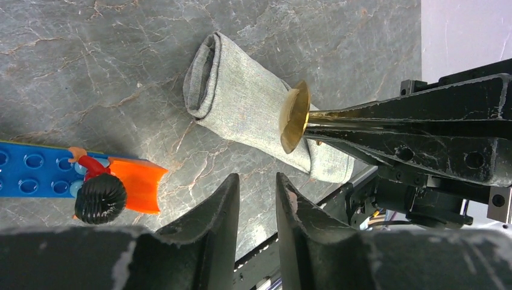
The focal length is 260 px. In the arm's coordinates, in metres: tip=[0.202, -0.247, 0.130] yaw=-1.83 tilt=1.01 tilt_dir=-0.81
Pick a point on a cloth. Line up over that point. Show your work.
Cloth: pixel (233, 92)
Going straight down, the gripper lands at: (173, 158)
Error right in the picture ≈ 0.050 m
Error up in the picture ≈ 0.062 m
Picture right, in the arm's axes = (cos(yaw), sin(yaw)) = (cos(-1.83), sin(-1.83)) = (-0.256, -0.967)
Picture up, in the arm's axes = (-sin(yaw), cos(yaw)) = (0.967, -0.256)
Move = error right × picture right + error up × picture up = 0.050 × (-0.256, -0.967) + 0.062 × (0.967, -0.256) = (0.047, -0.064) m
Goal = tip + move = (0.202, -0.247) + (0.047, -0.064) = (0.249, -0.311) m
Length of the move = √(0.047² + (-0.064)²) = 0.079 m
Lined up before the move (within 0.02 m)? 0.079 ≥ 0.02, so no
